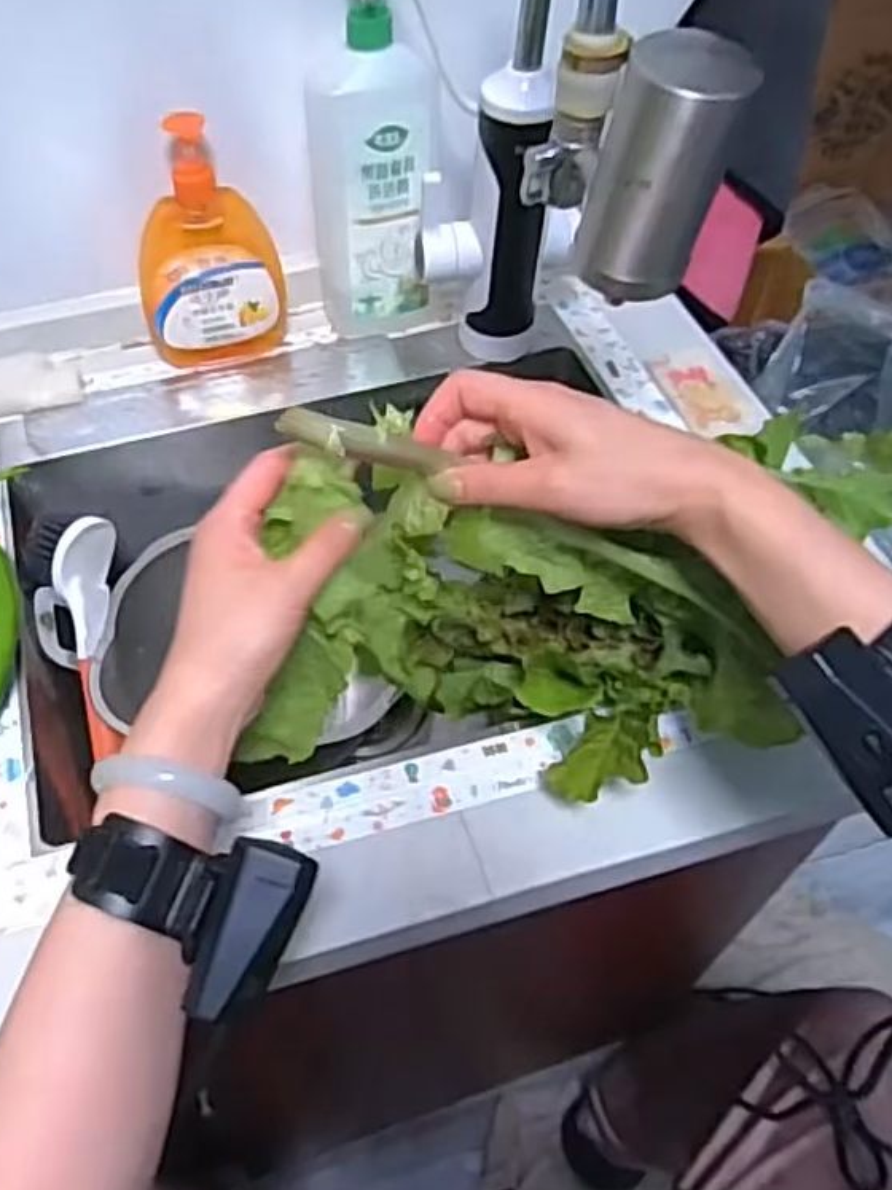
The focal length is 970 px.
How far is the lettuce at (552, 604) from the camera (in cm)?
49.5
